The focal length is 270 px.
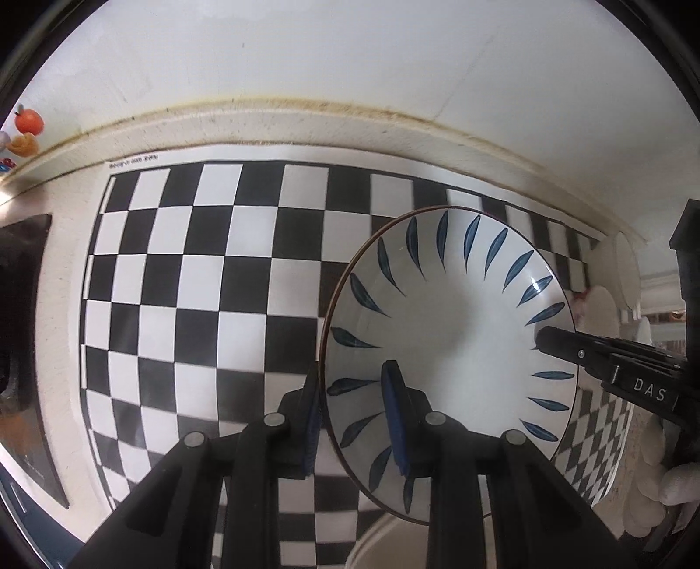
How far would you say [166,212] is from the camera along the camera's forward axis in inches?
8.22

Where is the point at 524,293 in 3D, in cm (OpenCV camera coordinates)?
(14.5, -0.5, 19.1)

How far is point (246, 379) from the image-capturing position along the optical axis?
0.682 ft

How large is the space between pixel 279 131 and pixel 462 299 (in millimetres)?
237

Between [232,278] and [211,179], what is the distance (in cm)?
10.7

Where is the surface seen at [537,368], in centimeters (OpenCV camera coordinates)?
(16.6, 6.1, 19.3)

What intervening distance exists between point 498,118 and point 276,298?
267mm

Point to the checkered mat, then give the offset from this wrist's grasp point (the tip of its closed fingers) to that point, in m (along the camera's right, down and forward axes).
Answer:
(197,272), offset (-0.135, -0.059, 0.079)

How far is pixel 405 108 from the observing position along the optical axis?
0.660ft

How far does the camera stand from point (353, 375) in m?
0.162

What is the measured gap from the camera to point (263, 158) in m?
0.232

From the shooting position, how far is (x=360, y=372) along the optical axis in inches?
6.53

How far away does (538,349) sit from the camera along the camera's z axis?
193 millimetres

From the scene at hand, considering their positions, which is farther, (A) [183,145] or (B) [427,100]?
(A) [183,145]

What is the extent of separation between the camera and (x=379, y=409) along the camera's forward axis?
167 mm

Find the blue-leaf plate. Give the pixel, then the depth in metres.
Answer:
(446,342), 0.195 metres

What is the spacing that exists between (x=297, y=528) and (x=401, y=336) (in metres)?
0.212

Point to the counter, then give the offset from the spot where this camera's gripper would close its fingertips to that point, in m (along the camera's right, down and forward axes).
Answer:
(306, 127), offset (-0.044, -0.208, 0.099)

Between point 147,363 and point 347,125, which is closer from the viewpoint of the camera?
point 147,363
